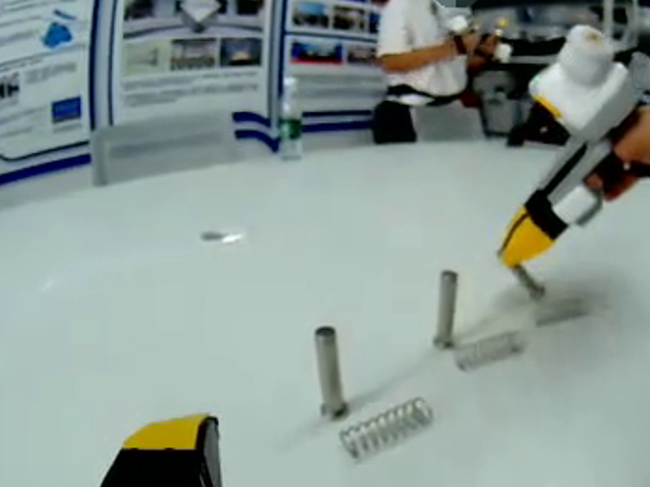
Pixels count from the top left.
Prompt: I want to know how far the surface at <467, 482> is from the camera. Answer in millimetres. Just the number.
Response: 161

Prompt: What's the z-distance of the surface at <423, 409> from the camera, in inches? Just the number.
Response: 8.3

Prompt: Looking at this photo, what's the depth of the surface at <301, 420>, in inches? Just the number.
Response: 8.5

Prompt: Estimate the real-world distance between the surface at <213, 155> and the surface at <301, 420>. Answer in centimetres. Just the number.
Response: 96.5

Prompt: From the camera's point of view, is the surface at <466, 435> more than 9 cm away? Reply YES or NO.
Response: YES

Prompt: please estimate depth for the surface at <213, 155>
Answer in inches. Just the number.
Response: 42.0

